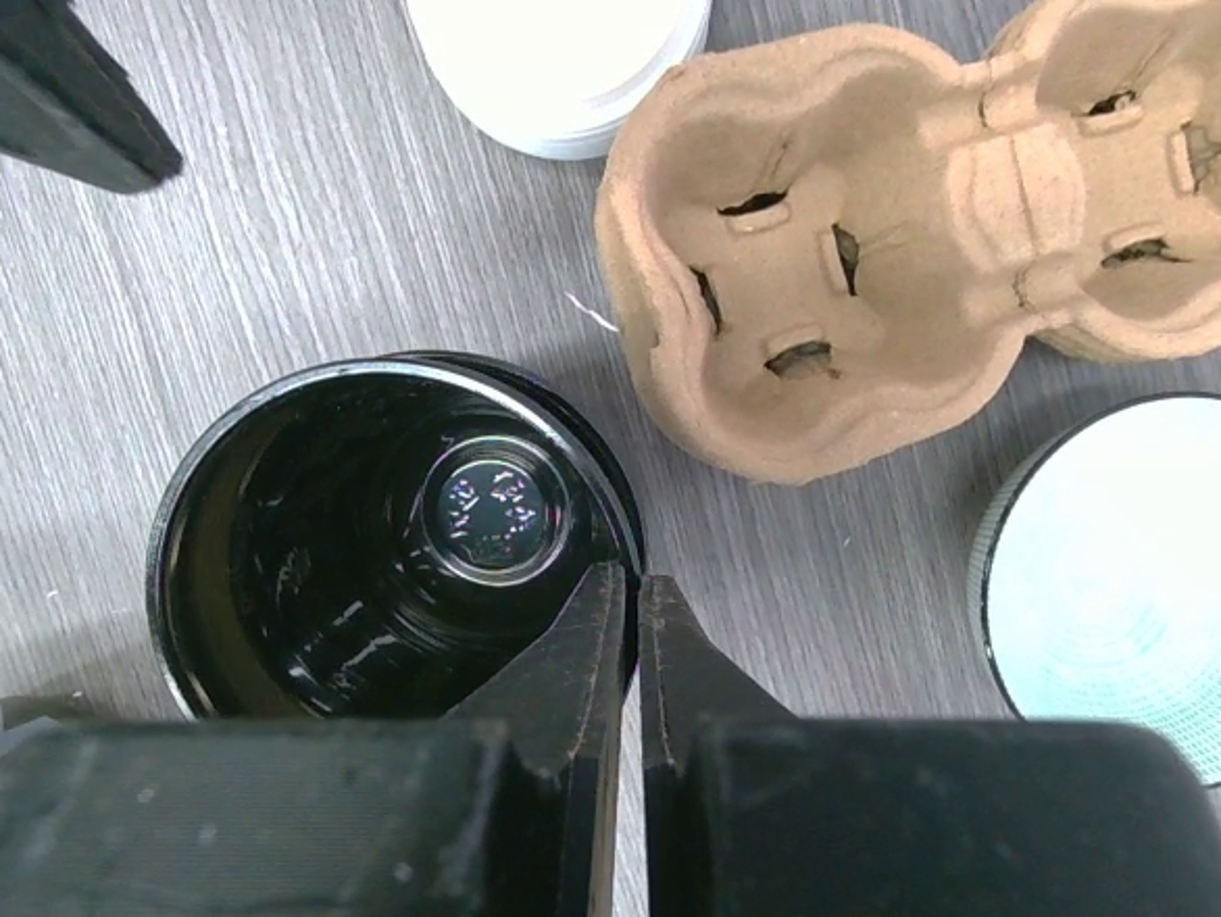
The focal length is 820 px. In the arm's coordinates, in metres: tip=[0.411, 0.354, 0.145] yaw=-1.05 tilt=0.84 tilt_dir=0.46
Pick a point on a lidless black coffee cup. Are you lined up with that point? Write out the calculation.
Lidless black coffee cup: pixel (371, 549)
Where the gripper would land if lowered straight down: (629, 591)
Gap right in the picture ≈ -0.060 m
Gap up in the picture ≈ 0.002 m
Picture right, in the arm's axes = (cos(yaw), sin(yaw)) = (cos(-1.05), sin(-1.05)) = (0.498, -0.867)
Picture up, in the arm's axes = (-sin(yaw), cos(yaw)) = (0.867, 0.498)
Move = gap right × picture right + gap up × picture up = -0.060 × (0.498, -0.867) + 0.002 × (0.867, 0.498) = (-0.028, 0.053) m
New position = tip + move = (0.411, 0.354) + (-0.028, 0.053) = (0.383, 0.407) m
Length of the move = √((-0.028)² + 0.053²) = 0.060 m
Lined up (within 0.02 m)? 0.060 ≥ 0.02, so no
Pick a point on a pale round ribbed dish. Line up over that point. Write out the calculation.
Pale round ribbed dish: pixel (1153, 588)
Where the gripper would land if lowered straight down: (629, 591)
Gap right in the picture ≈ 0.179 m
Gap up in the picture ≈ -0.016 m
Picture right, in the arm's axes = (cos(yaw), sin(yaw)) = (cos(-1.05), sin(-1.05)) = (0.498, -0.867)
Picture up, in the arm's axes = (-sin(yaw), cos(yaw)) = (0.867, 0.498)
Move = gap right × picture right + gap up × picture up = 0.179 × (0.498, -0.867) + (-0.016) × (0.867, 0.498) = (0.075, -0.163) m
New position = tip + move = (0.411, 0.354) + (0.075, -0.163) = (0.486, 0.191) m
Length of the move = √(0.075² + (-0.163)²) = 0.179 m
Already lined up (within 0.02 m)? 0.179 ≥ 0.02, so no
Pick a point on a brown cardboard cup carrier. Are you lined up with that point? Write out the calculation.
Brown cardboard cup carrier: pixel (932, 221)
Where the gripper would land if lowered straight down: (629, 591)
Gap right in the picture ≈ 0.083 m
Gap up in the picture ≈ 0.088 m
Picture right, in the arm's axes = (cos(yaw), sin(yaw)) = (cos(-1.05), sin(-1.05)) = (0.498, -0.867)
Picture up, in the arm's axes = (-sin(yaw), cos(yaw)) = (0.867, 0.498)
Move = gap right × picture right + gap up × picture up = 0.083 × (0.498, -0.867) + 0.088 × (0.867, 0.498) = (0.118, -0.028) m
New position = tip + move = (0.411, 0.354) + (0.118, -0.028) = (0.529, 0.326) m
Length of the move = √(0.118² + (-0.028)²) = 0.121 m
Lined up (within 0.02 m)? 0.121 ≥ 0.02, so no
